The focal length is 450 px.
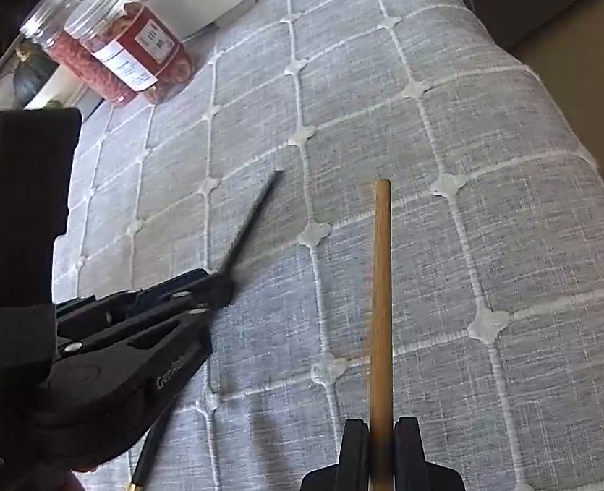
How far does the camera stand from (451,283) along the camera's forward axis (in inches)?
6.87

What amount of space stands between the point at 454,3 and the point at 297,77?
115 mm

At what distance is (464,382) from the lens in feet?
0.51

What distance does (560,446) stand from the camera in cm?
12.4

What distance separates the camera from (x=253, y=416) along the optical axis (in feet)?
0.65

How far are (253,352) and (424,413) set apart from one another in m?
0.09

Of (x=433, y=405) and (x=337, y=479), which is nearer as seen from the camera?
(x=337, y=479)

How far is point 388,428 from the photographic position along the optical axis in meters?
0.11

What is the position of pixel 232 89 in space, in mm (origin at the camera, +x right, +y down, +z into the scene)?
(-56, -119, 323)

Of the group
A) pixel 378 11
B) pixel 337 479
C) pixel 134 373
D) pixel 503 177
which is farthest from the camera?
pixel 378 11

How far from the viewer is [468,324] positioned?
0.536 feet

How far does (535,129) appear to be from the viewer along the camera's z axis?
0.610 ft

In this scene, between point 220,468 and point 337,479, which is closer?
point 337,479

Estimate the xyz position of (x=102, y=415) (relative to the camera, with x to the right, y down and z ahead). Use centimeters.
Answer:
(-5.6, 4.3, 10.6)

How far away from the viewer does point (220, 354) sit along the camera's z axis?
0.734ft

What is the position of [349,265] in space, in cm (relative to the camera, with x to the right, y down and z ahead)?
(2.2, 0.9, 20.5)

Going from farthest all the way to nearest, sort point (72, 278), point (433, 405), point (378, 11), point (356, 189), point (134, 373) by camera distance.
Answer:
point (72, 278) > point (378, 11) > point (356, 189) > point (433, 405) > point (134, 373)

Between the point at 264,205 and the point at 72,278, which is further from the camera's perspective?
the point at 72,278

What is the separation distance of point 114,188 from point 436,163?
0.885 ft

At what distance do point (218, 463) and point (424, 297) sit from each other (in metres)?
0.13

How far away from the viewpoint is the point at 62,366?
0.12 meters

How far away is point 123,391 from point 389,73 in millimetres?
218

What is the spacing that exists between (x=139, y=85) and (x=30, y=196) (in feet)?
0.93
